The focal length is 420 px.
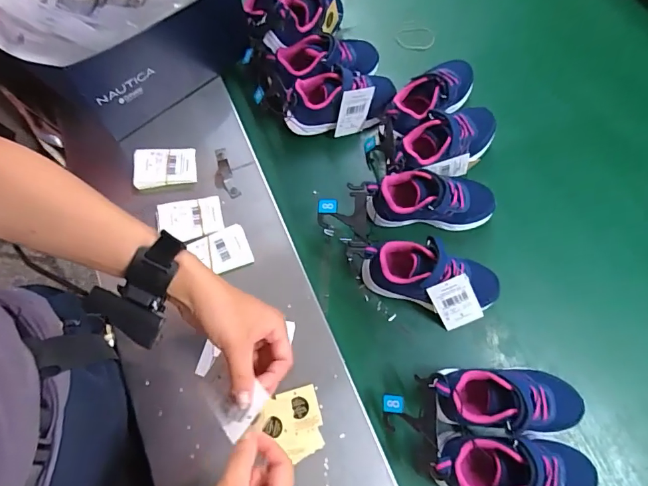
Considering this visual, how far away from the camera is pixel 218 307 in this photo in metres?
0.356

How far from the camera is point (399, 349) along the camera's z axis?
540mm

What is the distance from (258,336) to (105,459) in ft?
0.674

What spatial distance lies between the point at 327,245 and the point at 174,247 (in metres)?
0.260

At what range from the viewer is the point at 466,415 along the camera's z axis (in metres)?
0.461

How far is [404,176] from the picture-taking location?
55.6 cm

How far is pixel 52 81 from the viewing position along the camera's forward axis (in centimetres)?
51.0

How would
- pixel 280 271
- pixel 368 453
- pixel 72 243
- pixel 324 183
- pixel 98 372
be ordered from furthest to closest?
pixel 324 183
pixel 280 271
pixel 368 453
pixel 98 372
pixel 72 243

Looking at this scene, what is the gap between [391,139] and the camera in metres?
0.606

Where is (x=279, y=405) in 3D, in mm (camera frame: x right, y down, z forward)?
(-50, 183, 471)

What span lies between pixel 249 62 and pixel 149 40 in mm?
149

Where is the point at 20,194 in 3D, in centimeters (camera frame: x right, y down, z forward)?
(-22.7, -3.7, 31.5)

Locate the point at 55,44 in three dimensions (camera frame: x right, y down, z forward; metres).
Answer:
(-0.353, -0.261, 0.553)

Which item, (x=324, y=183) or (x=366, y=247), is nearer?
(x=366, y=247)

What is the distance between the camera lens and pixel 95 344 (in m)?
0.444

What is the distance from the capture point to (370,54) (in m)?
0.645

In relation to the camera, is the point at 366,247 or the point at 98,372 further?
the point at 366,247

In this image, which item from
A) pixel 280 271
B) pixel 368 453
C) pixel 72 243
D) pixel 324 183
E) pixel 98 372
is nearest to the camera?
pixel 72 243

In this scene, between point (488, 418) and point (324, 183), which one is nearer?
point (488, 418)

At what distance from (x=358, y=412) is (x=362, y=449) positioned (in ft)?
0.126

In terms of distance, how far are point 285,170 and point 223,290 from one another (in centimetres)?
30.4

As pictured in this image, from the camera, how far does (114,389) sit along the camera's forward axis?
439 mm

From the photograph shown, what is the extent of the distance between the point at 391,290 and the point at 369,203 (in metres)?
0.127
